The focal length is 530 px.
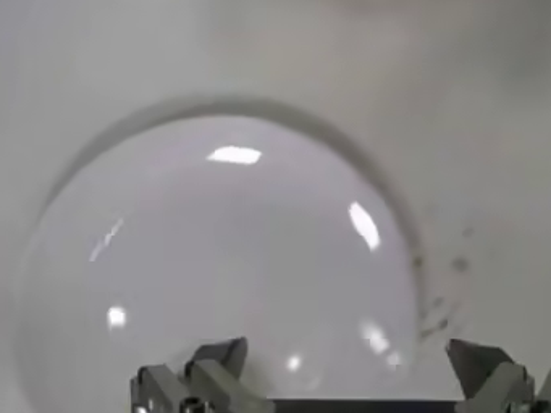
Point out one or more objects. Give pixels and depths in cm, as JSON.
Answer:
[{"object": "plate", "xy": [206, 281], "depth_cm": 43.9}]

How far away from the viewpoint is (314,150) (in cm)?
43.2

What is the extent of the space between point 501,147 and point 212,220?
266mm

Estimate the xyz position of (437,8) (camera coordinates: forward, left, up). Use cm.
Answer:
(46.3, -14.4, 17.6)

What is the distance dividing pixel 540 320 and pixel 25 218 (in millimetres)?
453

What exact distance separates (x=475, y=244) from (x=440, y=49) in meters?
0.177

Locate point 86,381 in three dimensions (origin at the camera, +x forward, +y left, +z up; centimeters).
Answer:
(42.9, 14.9, -13.9)

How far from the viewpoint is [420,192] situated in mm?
459

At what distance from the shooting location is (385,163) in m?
0.456

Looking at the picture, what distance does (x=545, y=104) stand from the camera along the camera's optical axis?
0.471 meters

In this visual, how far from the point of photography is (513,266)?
0.465 m

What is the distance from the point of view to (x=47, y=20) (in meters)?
0.435

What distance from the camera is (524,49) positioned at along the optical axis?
470 millimetres

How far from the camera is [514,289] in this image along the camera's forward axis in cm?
46.5

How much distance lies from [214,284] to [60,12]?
0.247m
